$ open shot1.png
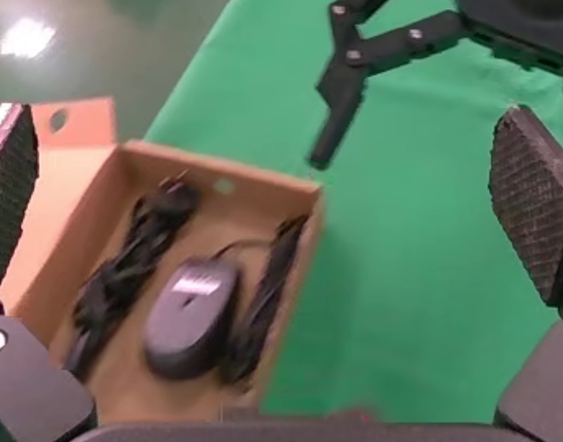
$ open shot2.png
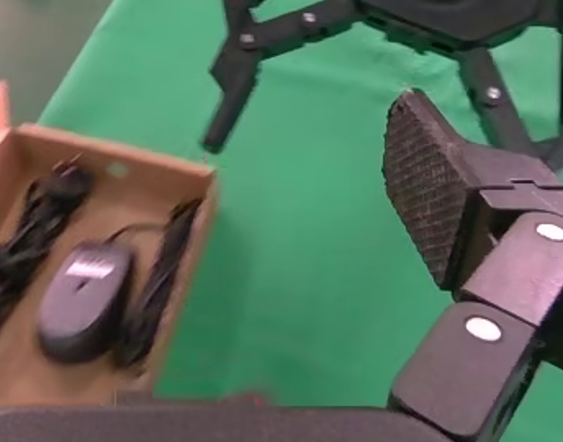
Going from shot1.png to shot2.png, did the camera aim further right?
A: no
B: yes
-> B
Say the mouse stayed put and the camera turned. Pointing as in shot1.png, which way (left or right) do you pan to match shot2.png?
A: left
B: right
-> B
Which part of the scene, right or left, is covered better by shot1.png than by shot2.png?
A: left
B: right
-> A
